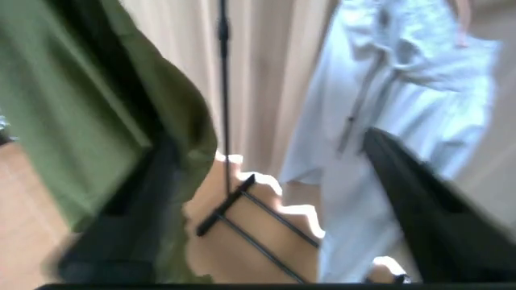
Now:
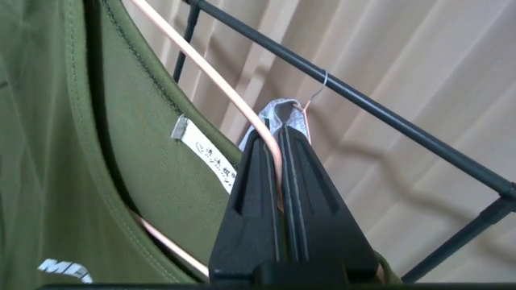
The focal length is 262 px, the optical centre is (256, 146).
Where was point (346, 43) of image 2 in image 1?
out of view
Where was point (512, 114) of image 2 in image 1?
out of view
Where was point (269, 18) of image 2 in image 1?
out of view
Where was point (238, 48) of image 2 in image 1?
out of view
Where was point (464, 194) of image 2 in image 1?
out of view
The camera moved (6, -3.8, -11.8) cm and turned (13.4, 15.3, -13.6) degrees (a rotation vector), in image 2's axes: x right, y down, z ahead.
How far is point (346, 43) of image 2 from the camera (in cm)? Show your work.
Same point in image 1: out of view, so can't triangulate
Depth ≈ 60.2 cm
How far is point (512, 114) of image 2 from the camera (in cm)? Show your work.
Same point in image 1: out of view, so can't triangulate
Depth ≈ 49.1 cm
